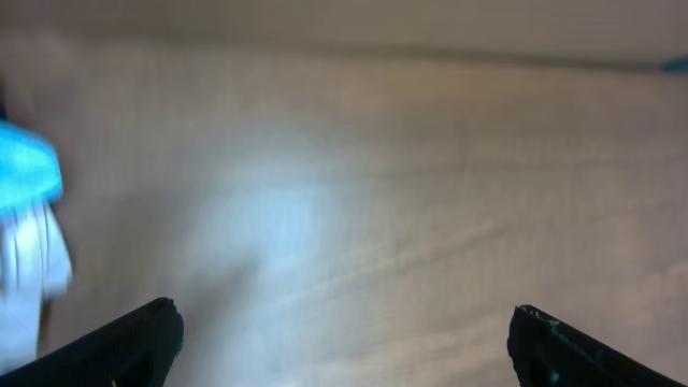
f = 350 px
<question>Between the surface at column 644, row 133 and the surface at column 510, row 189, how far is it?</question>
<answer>approx. 14.6 in</answer>
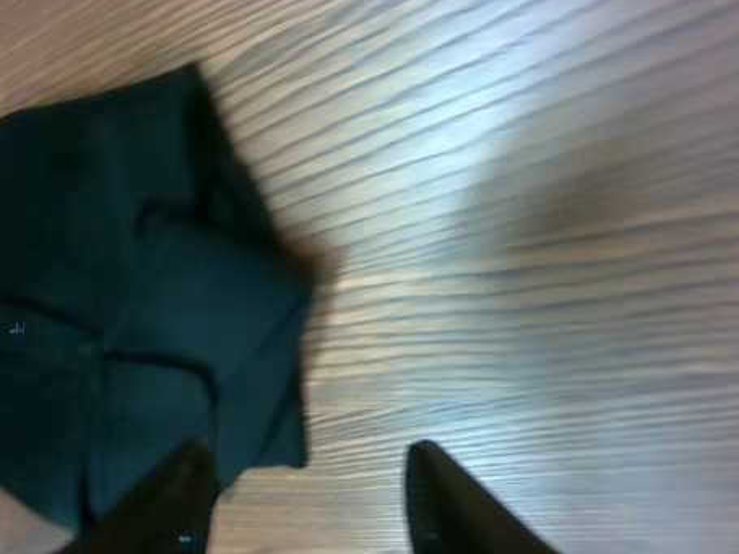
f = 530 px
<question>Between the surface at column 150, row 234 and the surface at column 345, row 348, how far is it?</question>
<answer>approx. 4.5 in</answer>
